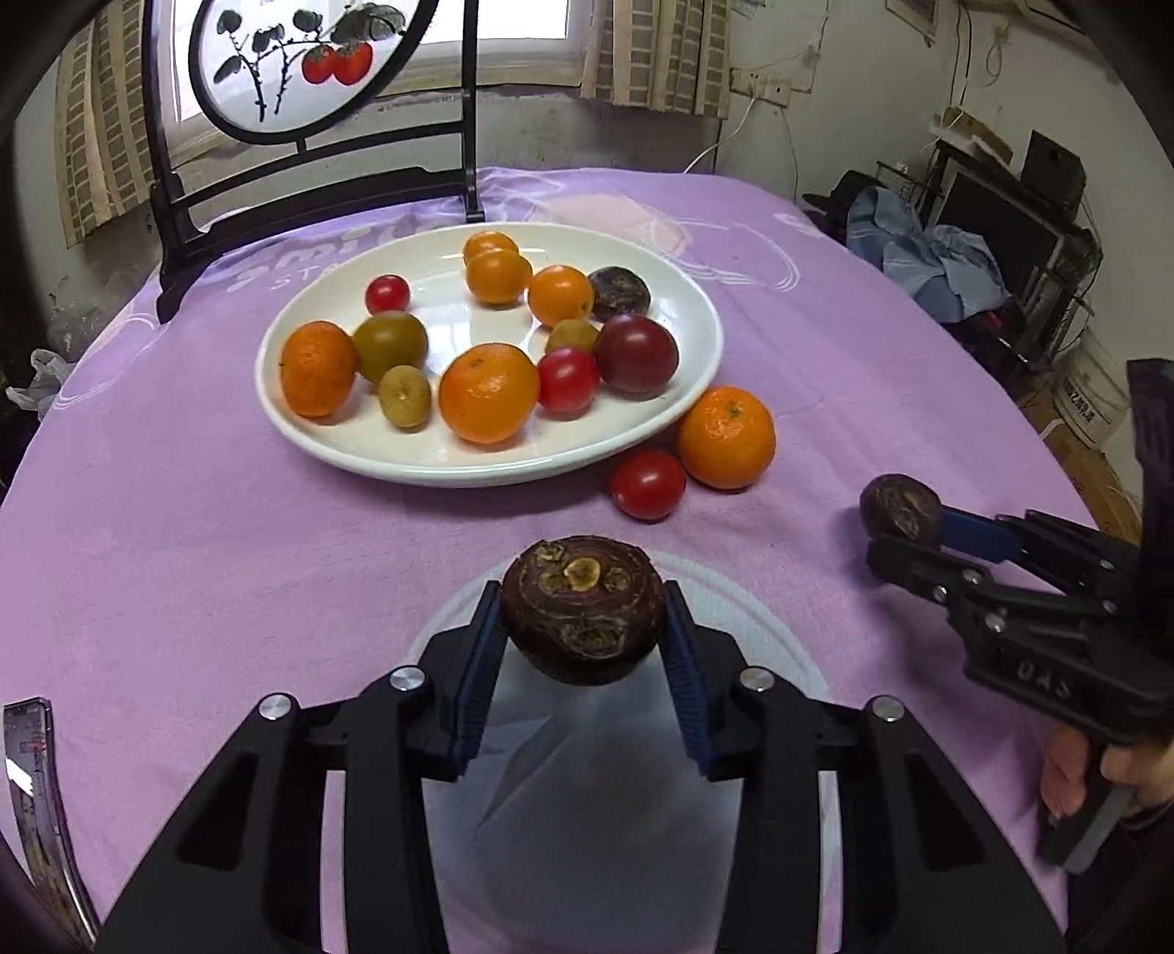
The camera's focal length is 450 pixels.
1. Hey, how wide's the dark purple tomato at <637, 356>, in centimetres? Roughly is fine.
About 4 centimetres, judging by the image.
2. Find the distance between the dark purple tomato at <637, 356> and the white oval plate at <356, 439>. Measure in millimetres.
approx 133 millimetres
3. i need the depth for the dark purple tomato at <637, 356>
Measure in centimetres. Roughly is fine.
Looks like 20 centimetres.
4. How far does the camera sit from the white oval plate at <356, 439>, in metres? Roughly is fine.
Somewhere near 0.19 metres.
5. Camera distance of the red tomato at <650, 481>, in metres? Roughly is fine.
Roughly 0.17 metres.
